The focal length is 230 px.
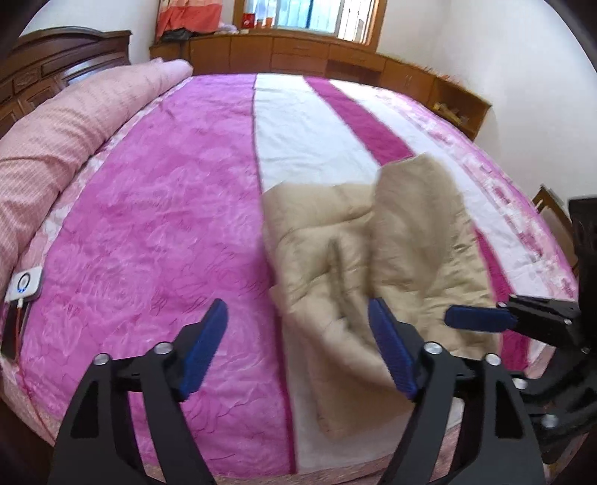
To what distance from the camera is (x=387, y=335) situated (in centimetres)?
8.9

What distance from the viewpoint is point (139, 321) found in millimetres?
215

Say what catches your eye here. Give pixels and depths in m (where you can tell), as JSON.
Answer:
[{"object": "long pink bolster", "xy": [55, 138]}, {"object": "chair", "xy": [552, 213]}, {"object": "beige quilted puffer jacket", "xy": [377, 253], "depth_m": 0.183}, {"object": "dark wooden headboard", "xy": [48, 71]}]

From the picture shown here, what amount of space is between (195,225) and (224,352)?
19.9cm

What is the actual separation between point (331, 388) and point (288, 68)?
7.657ft

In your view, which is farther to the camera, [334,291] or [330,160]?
[330,160]

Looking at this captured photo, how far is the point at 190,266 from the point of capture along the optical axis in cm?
28.0

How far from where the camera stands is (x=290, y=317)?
0.588ft

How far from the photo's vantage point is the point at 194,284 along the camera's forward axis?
264 mm

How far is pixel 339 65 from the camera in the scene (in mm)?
1745

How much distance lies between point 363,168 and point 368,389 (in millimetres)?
462

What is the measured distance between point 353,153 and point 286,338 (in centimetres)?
46.6

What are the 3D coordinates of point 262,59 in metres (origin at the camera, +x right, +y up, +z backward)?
(-0.307, 1.686, -1.585)

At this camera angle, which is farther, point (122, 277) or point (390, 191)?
point (122, 277)

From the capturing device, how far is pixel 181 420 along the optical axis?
0.135 ft

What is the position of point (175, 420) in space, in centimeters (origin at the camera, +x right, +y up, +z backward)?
(-3.2, -4.6, -4.1)

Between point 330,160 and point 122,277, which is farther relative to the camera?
point 330,160

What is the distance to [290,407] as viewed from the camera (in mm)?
184
